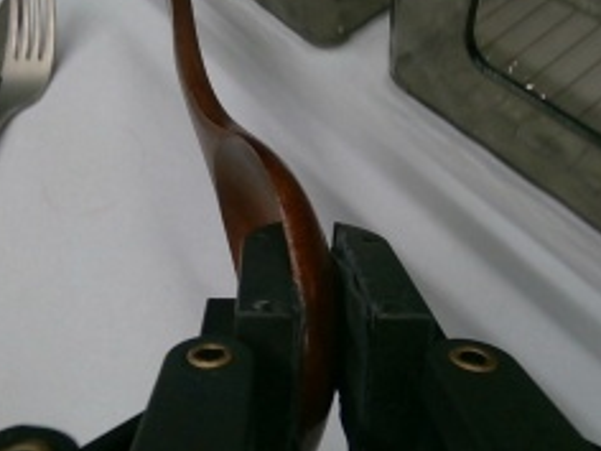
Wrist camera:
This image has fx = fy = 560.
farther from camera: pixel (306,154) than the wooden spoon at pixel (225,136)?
yes

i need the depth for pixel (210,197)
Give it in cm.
18.1 centimeters

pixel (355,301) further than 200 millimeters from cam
no

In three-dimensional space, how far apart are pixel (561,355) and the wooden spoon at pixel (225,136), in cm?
10.2 centimeters

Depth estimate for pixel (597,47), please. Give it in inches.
7.7 inches

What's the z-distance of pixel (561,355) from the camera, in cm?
14.6 centimeters

